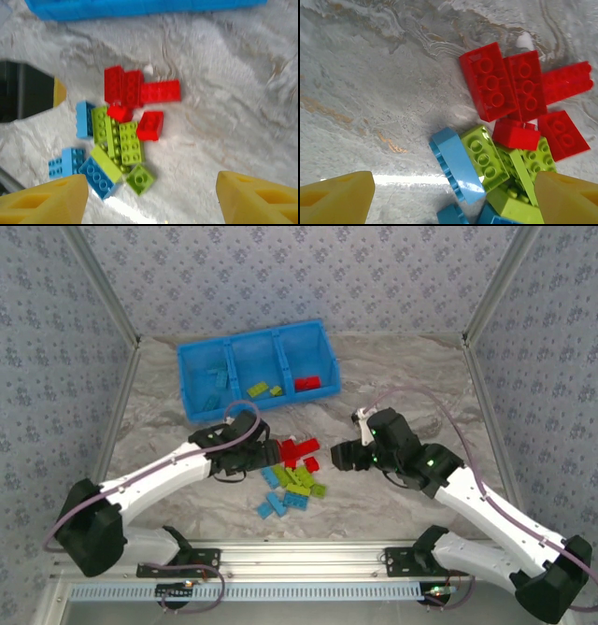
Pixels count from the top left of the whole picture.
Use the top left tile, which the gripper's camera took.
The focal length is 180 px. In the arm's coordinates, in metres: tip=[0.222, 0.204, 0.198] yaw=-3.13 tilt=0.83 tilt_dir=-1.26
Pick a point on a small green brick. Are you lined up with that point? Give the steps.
Small green brick: pixel (140, 178)
Spot straight below the gripper: (191, 176)
Gap right in the picture ≈ -0.070 m
Gap up in the picture ≈ 0.000 m
Picture right, in the arm's axes = (cos(yaw), sin(yaw)) = (cos(-3.13), sin(-3.13)) = (-1.000, -0.012)
Picture up, in the arm's axes = (-sin(yaw), cos(yaw)) = (0.012, -1.000)
Move = gap right * picture right + gap up * picture up = -0.070 * (-1.000, -0.012) + 0.000 * (0.012, -1.000) = (0.070, 0.001) m
Goal = tip + move = (0.222, 0.204) + (0.070, 0.001) = (0.292, 0.205) m
Distance to move = sqrt(0.070^2 + 0.001^2) = 0.070 m
Lined up (within 0.02 m)? 0.070 >= 0.02, so no
